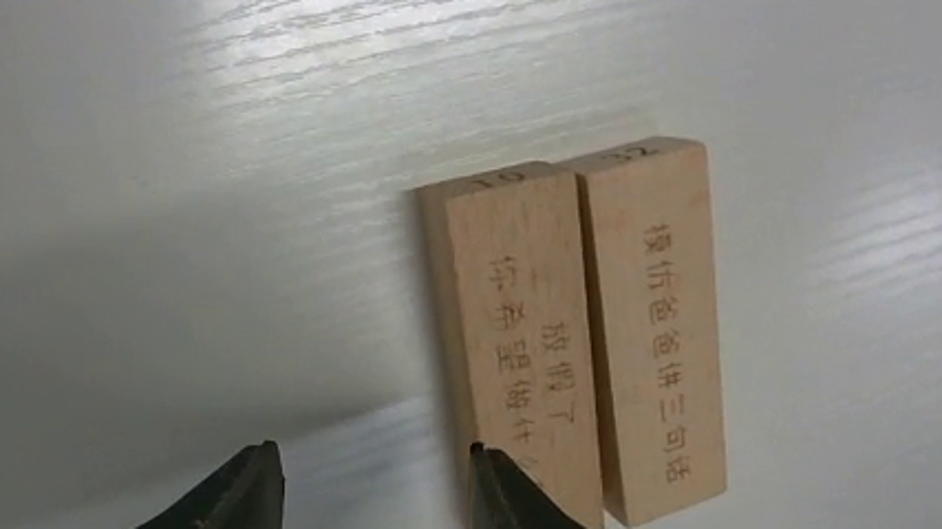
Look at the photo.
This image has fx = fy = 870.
[INFO] fingers to the tan rectangle at (649, 236) forward along the tool axis (millimeters): 36
[INFO] the tan rectangle at (649, 236) left or right of hand: right
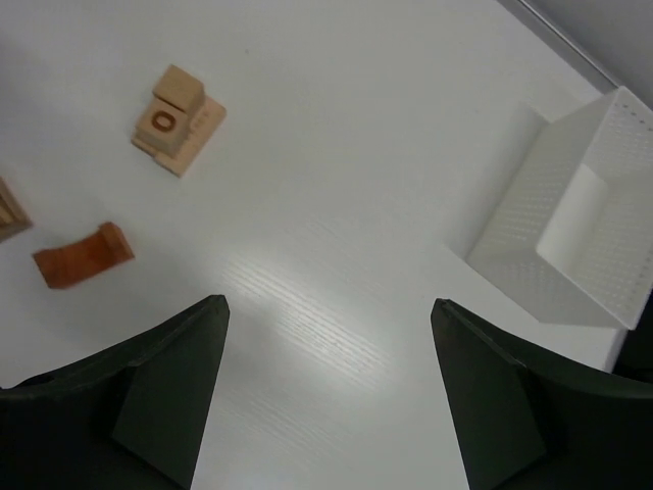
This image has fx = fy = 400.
[INFO] fingers to the white bin at (565, 244) forward along the tool axis (millimeters): 223
[INFO] the light tan cube at (178, 87) left or right of hand: left
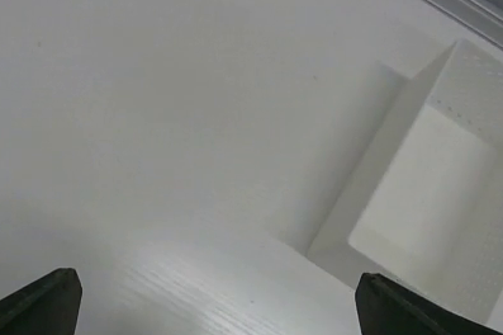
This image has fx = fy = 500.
[INFO] fingers to the white perforated tray at (455, 199) forward along the tool axis (millimeters): 241
[INFO] the white perforated tray at (455, 199) left or right of hand: right
